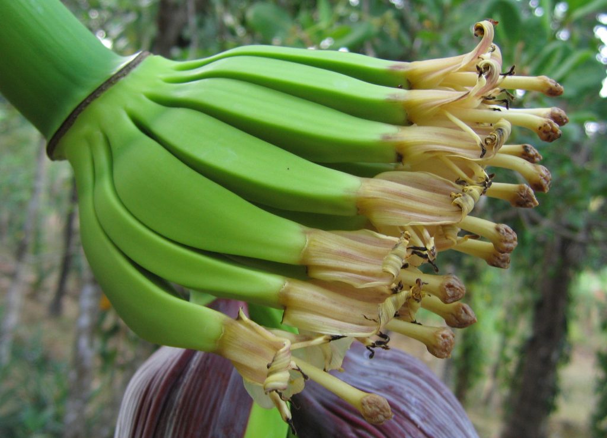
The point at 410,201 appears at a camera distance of 24.8 cm.
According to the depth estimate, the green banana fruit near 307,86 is 26.3 cm from the camera.
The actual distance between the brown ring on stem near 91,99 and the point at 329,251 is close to 11.6 cm.
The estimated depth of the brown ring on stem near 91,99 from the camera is 28.8 cm.
